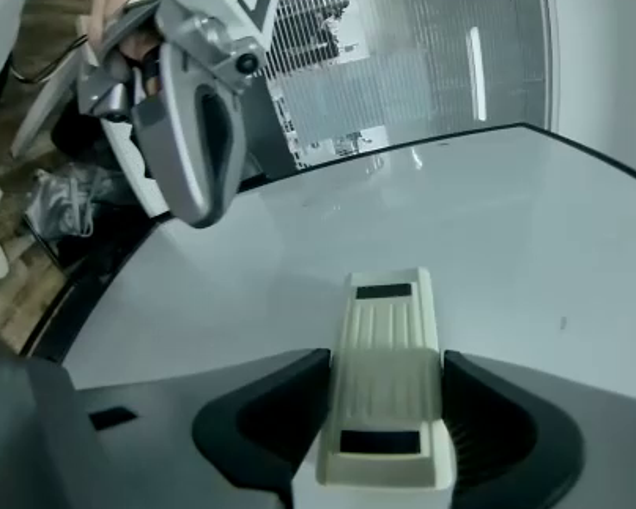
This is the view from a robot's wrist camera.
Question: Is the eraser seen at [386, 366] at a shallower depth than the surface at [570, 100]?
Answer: yes

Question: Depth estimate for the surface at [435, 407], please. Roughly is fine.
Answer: Somewhere near 0.08 metres.

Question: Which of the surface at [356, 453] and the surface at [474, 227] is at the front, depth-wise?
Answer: The surface at [356, 453] is in front.

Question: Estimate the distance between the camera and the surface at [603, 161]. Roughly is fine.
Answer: I'd say 0.16 metres.

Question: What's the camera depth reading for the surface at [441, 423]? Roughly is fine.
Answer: Roughly 0.08 metres from the viewpoint.

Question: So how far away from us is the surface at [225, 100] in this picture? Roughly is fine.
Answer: I'd say 0.16 metres.

